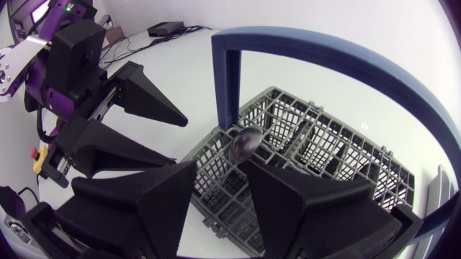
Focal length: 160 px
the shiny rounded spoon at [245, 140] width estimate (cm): 2.2
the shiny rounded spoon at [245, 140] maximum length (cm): 4.0
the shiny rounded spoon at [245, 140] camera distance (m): 0.140
